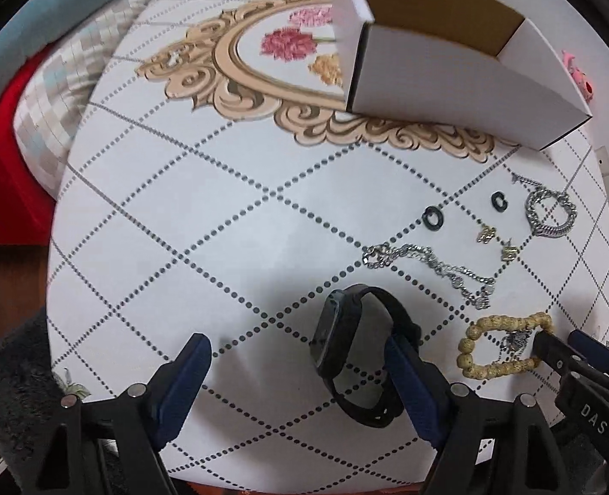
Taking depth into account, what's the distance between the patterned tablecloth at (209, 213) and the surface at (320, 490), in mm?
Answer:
approximately 189 mm
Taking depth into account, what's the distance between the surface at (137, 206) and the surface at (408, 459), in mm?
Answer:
approximately 240 mm
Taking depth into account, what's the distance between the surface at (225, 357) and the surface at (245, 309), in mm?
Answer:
approximately 30 mm
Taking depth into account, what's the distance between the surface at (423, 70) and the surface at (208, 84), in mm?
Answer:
approximately 141 mm
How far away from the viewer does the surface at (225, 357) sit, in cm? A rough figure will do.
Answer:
approximately 13 cm
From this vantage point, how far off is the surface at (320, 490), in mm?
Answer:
approximately 115 mm
